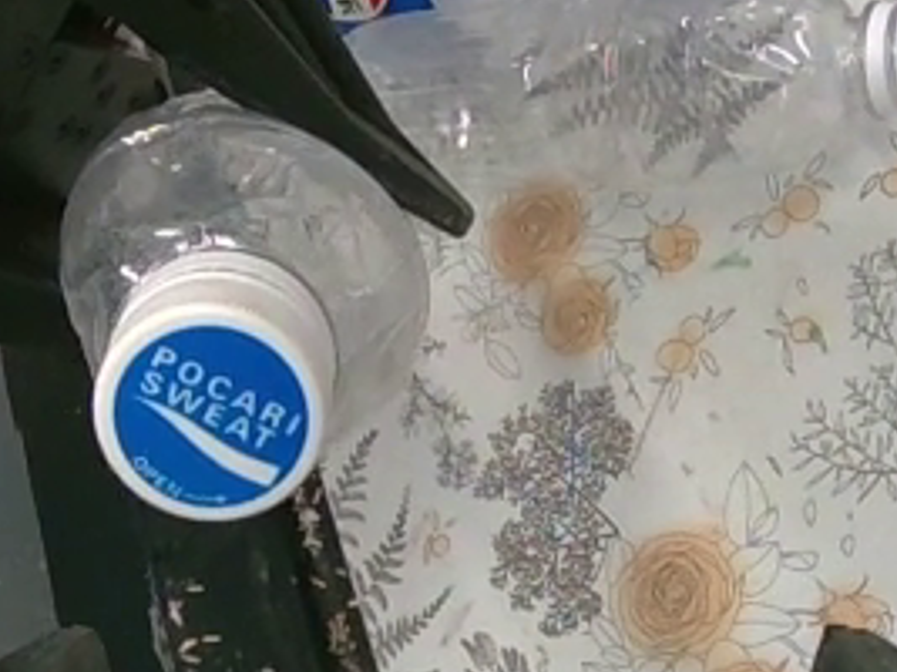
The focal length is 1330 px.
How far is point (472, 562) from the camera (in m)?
0.44
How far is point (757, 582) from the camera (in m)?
0.38
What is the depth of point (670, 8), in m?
0.43
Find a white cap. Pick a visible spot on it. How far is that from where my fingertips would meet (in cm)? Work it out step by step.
Where the fingertips would meet: pixel (459, 658), depth ≈ 14.9 cm
White cap: pixel (220, 354), depth ≈ 16.2 cm
Ahead = object depth - fingertip depth = 16.2 - 14.9 = 1.3 cm
Right of the fingertips ≈ -2.9 cm
Down from the fingertips ≈ -3.6 cm
Straight-line distance = √(ahead² + right² + down²) = √(1.3² + (-2.9)² + (-3.6)²) = 4.8 cm
